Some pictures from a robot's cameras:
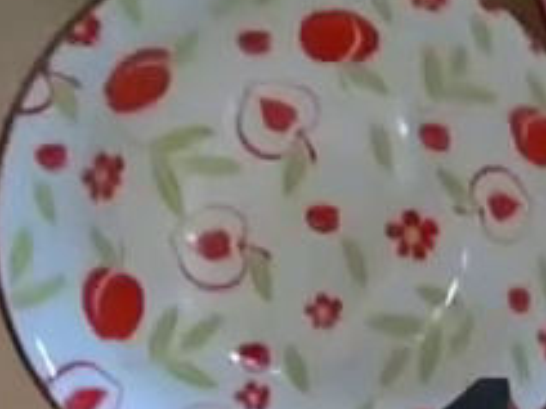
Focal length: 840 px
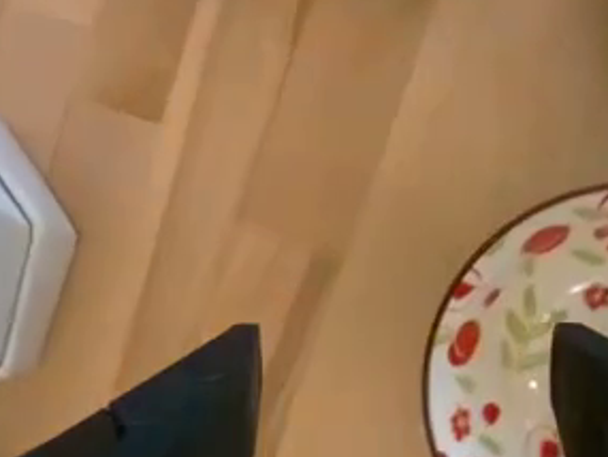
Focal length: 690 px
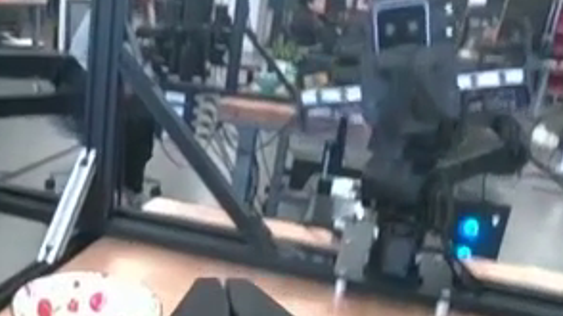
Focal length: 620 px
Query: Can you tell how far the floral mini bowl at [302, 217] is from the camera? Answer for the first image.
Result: Maybe 21.9 cm.
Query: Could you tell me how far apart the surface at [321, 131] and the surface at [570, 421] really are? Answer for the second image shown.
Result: Somewhere around 19.7 cm.
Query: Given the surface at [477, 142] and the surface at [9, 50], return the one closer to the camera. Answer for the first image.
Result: It looks like the surface at [477, 142] is nearer.
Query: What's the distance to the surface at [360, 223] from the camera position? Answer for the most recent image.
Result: 70.8 cm from the camera.
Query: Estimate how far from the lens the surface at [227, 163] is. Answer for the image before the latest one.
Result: I'd say 28.6 cm.
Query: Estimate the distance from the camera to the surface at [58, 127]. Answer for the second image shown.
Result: Roughly 31.1 cm from the viewpoint.
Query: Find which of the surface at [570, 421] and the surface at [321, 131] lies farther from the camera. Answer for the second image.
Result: I think the surface at [321, 131].
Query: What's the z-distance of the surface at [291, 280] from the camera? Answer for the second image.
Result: Roughly 27.9 cm.
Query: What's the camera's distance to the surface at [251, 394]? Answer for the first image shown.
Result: The camera is 20.8 cm from the surface at [251, 394].
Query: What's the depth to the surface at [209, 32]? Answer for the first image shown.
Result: Depth: 19.0 cm.
